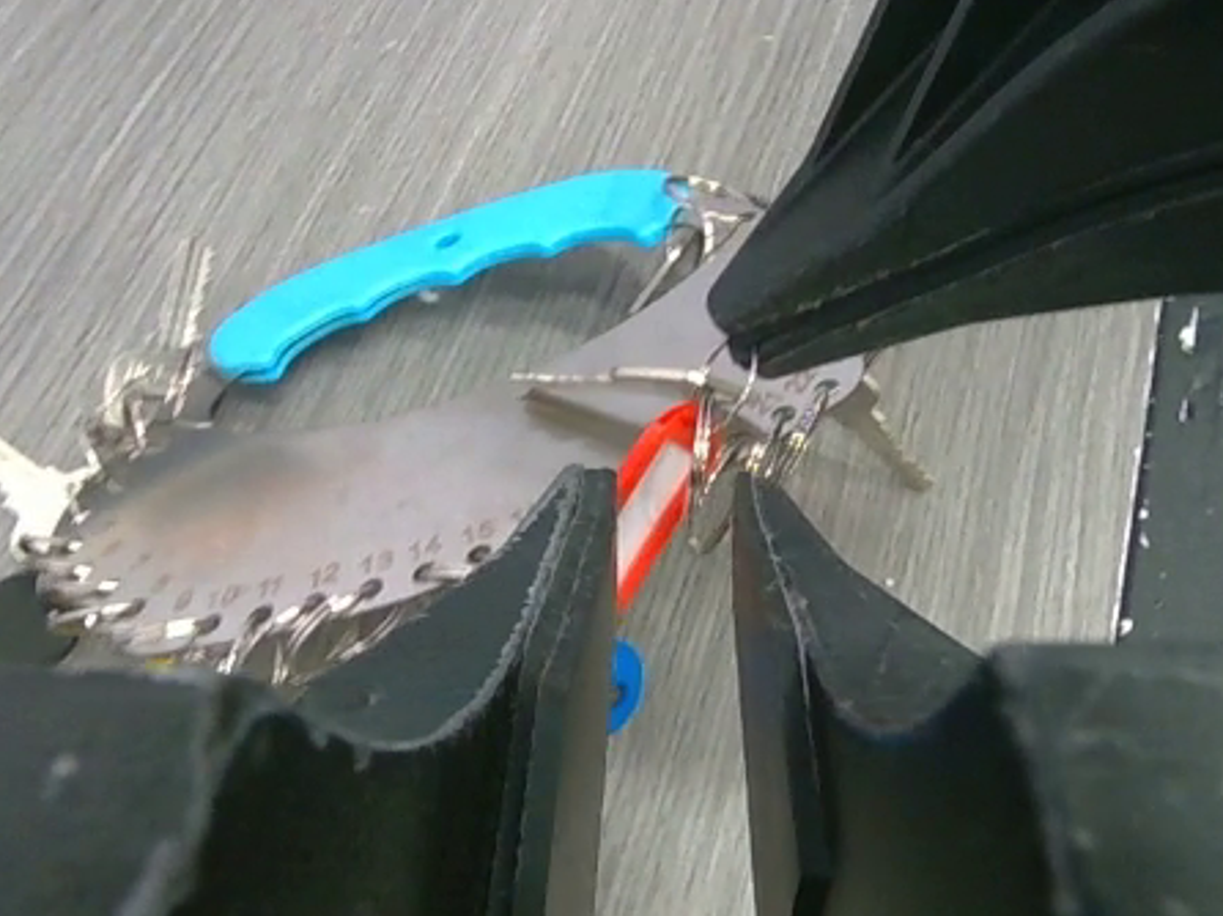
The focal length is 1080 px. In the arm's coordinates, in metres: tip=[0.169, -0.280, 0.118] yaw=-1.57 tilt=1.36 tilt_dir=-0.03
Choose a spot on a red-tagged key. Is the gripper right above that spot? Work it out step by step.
Red-tagged key: pixel (659, 464)
Spot straight below the gripper: (615, 657)
Error right in the image ≈ 0.001 m
Error up in the image ≈ 0.015 m
Image right, in the arm's axes = (cos(yaw), sin(yaw)) = (cos(-1.57), sin(-1.57)) = (0.001, -1.000)
Image up, in the arm's axes = (-sin(yaw), cos(yaw)) = (1.000, 0.001)
Move = error right × image right + error up × image up = 0.001 × (0.001, -1.000) + 0.015 × (1.000, 0.001) = (0.015, -0.001) m
Goal = tip + move = (0.169, -0.280) + (0.015, -0.001) = (0.184, -0.281) m
Length of the move = √(0.015² + (-0.001)²) = 0.015 m
Lined up (within 0.02 m)? 0.015 < 0.02, so yes
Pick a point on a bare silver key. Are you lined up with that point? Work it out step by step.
Bare silver key: pixel (39, 495)
Spot straight below the gripper: (615, 657)
Error right in the image ≈ -0.128 m
Error up in the image ≈ 0.030 m
Image right, in the arm's axes = (cos(yaw), sin(yaw)) = (cos(-1.57), sin(-1.57)) = (0.001, -1.000)
Image up, in the arm's axes = (-sin(yaw), cos(yaw)) = (1.000, 0.001)
Move = error right × image right + error up × image up = -0.128 × (0.001, -1.000) + 0.030 × (1.000, 0.001) = (0.030, 0.128) m
Goal = tip + move = (0.169, -0.280) + (0.030, 0.128) = (0.199, -0.152) m
Length of the move = √(0.030² + 0.128²) = 0.131 m
Lined up (within 0.02 m)? 0.131 ≥ 0.02, so no
